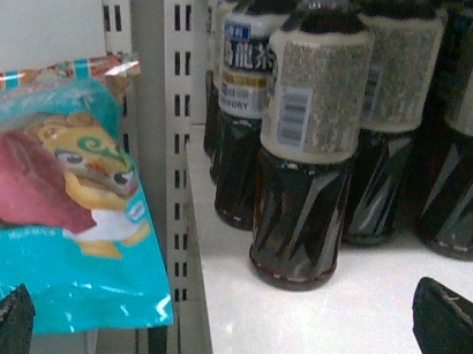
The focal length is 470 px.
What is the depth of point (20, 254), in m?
0.236
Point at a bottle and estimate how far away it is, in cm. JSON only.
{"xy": [323, 44], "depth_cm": 25.0}
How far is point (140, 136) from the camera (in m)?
0.590
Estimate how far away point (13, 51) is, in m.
0.508
